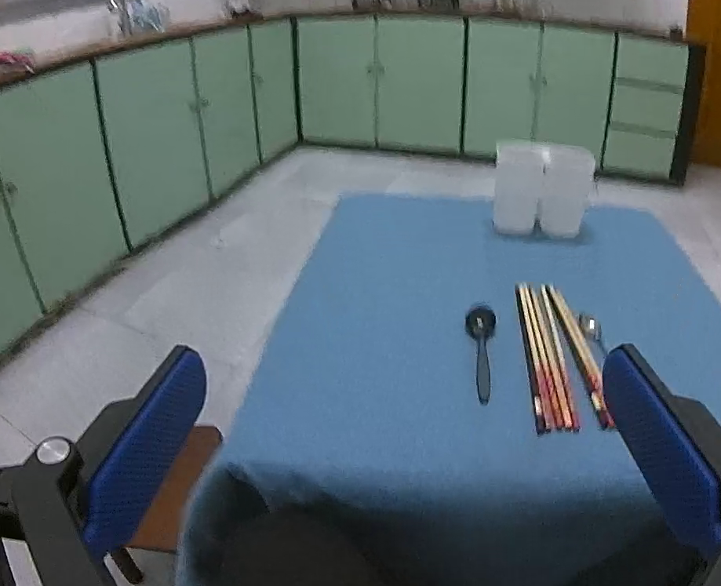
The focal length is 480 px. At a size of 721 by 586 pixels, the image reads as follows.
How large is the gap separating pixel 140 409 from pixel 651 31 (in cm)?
250.4

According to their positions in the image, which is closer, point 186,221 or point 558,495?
point 558,495

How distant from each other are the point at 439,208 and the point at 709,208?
1.916 m

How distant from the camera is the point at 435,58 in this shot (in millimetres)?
2164

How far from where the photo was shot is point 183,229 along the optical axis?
1.894m

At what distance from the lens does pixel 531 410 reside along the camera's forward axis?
43.9 cm

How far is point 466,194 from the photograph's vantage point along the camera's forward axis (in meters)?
2.084

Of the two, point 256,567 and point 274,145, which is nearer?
point 256,567

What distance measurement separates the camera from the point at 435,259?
0.673 meters

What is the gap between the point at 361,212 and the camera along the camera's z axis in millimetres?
805

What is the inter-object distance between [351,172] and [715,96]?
2236mm

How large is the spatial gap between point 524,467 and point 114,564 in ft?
2.637

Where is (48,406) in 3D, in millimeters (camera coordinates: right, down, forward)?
(-830, 333, 1066)

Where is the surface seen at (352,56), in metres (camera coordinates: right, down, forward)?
(-0.058, -1.226, 2.301)

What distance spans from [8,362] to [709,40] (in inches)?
141.66

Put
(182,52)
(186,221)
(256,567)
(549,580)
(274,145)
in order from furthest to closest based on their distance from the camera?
1. (274,145)
2. (186,221)
3. (182,52)
4. (549,580)
5. (256,567)

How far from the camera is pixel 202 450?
739mm

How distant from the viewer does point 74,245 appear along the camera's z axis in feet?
4.550

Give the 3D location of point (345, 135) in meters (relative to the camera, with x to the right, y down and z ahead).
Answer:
(-0.091, -0.872, 2.584)

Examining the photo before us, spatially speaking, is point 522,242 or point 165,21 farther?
point 165,21

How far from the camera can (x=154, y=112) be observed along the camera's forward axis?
5.148 feet

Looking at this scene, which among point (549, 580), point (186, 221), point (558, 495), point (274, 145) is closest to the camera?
point (558, 495)

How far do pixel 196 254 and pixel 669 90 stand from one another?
2.240 m
